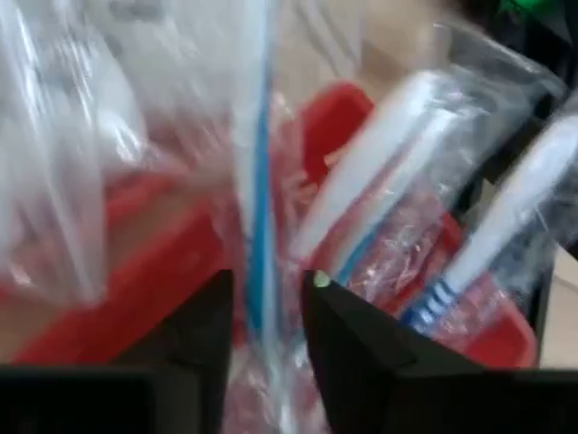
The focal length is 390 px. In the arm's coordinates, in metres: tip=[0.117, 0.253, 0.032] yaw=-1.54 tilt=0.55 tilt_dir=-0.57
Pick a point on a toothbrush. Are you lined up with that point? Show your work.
Toothbrush: at (537, 175)
Going straight down, the gripper lands at: (220, 276)
Gap right in the image ≈ 0.081 m
Gap up in the image ≈ 0.034 m
Image right, in the arm's axes = (cos(yaw), sin(yaw)) = (cos(-1.54), sin(-1.54)) = (0.031, -1.000)
Image up, in the arm's axes = (-sin(yaw), cos(yaw)) = (1.000, 0.031)
Move = gap right × image right + gap up × image up = 0.081 × (0.031, -1.000) + 0.034 × (1.000, 0.031) = (0.037, -0.080) m
Target = tip + move = (0.117, 0.253) + (0.037, -0.080) = (0.154, 0.173) m
Distance to move = √(0.037² + (-0.080)²) = 0.088 m
Lined up (within 0.02 m)? 0.088 ≥ 0.02, so no
